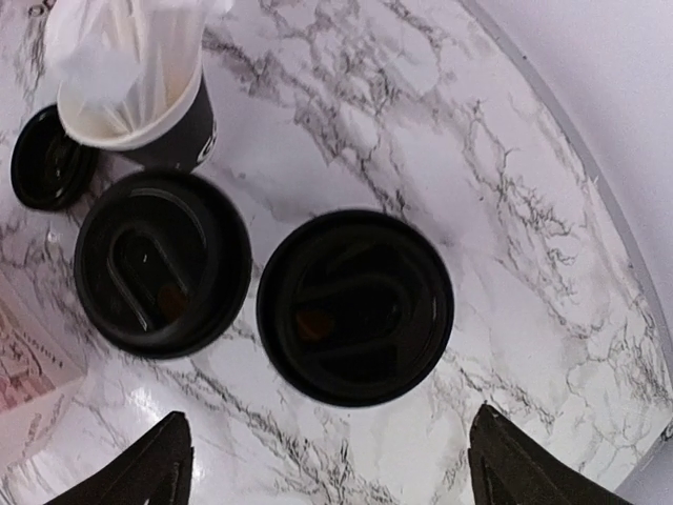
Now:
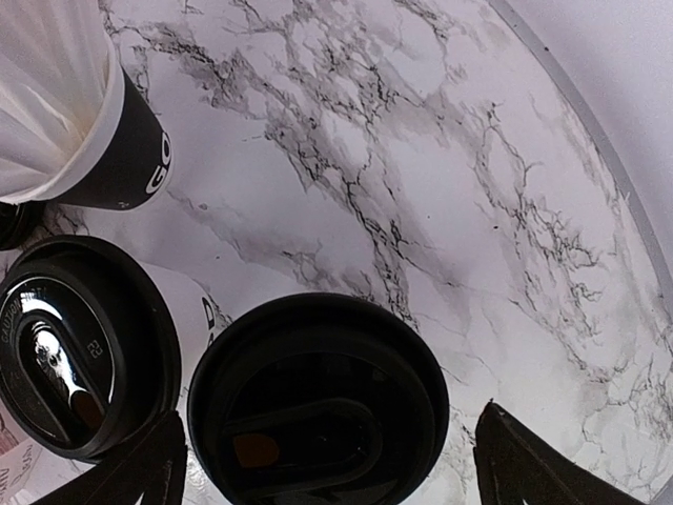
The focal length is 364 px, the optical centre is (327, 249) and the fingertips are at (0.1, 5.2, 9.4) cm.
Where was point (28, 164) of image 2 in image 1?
[128, 116]
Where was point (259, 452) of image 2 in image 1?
[317, 324]
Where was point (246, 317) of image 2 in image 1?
[306, 227]
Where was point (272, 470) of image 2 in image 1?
[326, 342]
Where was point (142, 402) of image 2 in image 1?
[220, 298]
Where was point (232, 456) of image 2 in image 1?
[294, 332]
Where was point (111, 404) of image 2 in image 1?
[198, 291]
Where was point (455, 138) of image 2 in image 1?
[447, 127]
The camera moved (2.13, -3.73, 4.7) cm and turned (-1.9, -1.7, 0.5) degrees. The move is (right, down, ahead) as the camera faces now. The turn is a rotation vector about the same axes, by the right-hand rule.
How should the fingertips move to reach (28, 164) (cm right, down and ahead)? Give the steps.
In image 1: (128, 116)
Lens distortion: too large to triangulate
Depth: about 9.6 cm
Right of the camera: about -10.6 cm
Down from the camera: about -3.0 cm
From the fingertips = (right, down, depth) - fingertips = (-10.6, -3.0, 9.6) - (0.1, 5.2, 9.4) = (-10.7, -8.2, 0.2) cm
Between the fingers? no
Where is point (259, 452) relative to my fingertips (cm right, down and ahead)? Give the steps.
In image 1: (317, 324)
Lens distortion: too large to triangulate
Depth: about 9.8 cm
Right of the camera: about -2.1 cm
Down from the camera: about 6.2 cm
From the fingertips = (right, down, depth) - fingertips = (-2.1, 6.2, 9.8) - (0.1, 5.2, 9.4) = (-2.2, 1.0, 0.4) cm
Between the fingers? maybe
